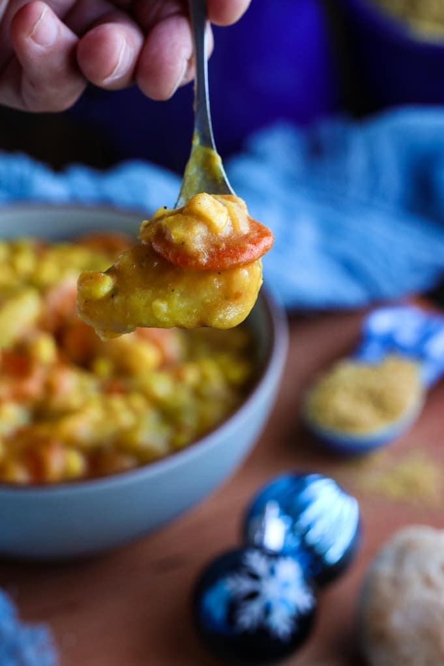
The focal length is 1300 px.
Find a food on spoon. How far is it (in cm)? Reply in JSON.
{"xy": [181, 271], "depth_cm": 34.6}
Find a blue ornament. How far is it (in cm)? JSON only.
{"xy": [306, 524], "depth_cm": 45.9}
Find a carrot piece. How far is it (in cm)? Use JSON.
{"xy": [219, 250], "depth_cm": 34.3}
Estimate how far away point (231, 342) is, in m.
0.529
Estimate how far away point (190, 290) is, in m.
0.344
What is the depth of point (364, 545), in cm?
49.0
